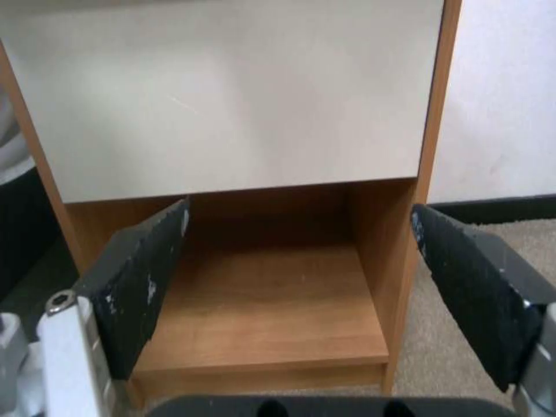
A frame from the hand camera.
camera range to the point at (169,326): 0.444 metres.
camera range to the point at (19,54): 0.229 metres.
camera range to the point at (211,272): 0.519 metres.
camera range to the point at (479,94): 0.559 metres.
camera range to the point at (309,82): 0.240 metres.
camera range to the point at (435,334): 0.484 metres.
